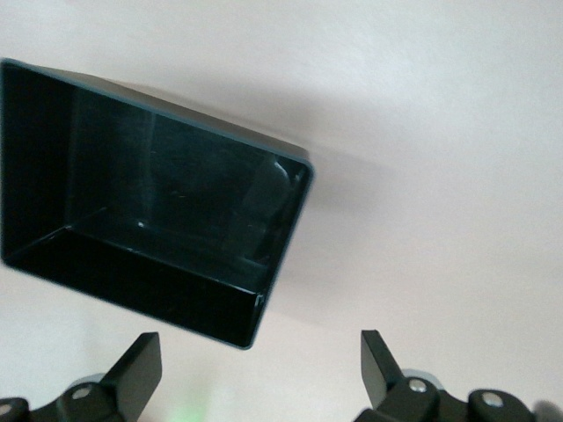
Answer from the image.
Question: how far away is the box at column 36, row 168 from the surface at column 493, row 168
Answer: 541mm

Question: Out of the surface at column 344, row 44 and the surface at column 280, row 314, which one is the farther away?
Answer: The surface at column 280, row 314

Question: depth from camera for the box at column 36, row 168
Answer: 410mm

Question: Based on this photo, what's the distance between the surface at column 436, row 108 and the surface at column 344, row 44?
Answer: 123mm

Question: Give me the range from the camera to the surface at column 493, row 168.
Answer: 387mm

Question: Is the surface at column 436, row 108 nearer than 100mm to the camera or not? (Y/N)
Answer: N

Question: The surface at column 411, row 200 — depth?
Answer: 413mm

